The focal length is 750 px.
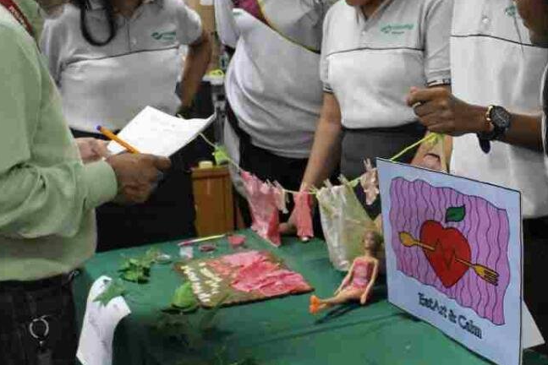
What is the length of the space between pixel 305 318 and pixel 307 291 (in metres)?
0.14

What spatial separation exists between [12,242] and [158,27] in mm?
1232

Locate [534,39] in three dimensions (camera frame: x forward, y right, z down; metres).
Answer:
(1.27, 0.46, -0.25)

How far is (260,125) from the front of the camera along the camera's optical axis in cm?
233

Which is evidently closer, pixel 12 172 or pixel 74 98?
pixel 12 172

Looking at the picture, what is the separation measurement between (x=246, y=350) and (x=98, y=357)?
417 mm

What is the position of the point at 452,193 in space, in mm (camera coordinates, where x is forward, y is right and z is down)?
(1192, 287, 18)

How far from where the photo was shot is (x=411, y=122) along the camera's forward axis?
1824mm

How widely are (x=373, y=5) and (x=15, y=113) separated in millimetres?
995

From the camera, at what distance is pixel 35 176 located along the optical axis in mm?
1246

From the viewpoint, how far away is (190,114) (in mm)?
3565

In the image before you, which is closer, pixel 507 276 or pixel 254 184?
pixel 507 276

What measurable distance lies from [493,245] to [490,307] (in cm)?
10

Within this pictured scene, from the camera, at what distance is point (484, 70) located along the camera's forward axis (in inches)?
59.9

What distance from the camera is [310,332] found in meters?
1.38

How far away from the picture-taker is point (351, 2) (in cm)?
189

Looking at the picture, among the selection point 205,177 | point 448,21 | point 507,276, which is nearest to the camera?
point 507,276

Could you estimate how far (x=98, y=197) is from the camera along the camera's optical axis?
1.34m

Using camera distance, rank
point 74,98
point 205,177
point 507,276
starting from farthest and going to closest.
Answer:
point 205,177, point 74,98, point 507,276

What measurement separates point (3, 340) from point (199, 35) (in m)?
1.61

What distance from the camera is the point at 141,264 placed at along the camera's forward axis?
1797 millimetres

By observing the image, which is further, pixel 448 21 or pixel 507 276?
pixel 448 21

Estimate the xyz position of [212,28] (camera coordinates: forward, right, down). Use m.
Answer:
(3.98, -0.32, -0.82)
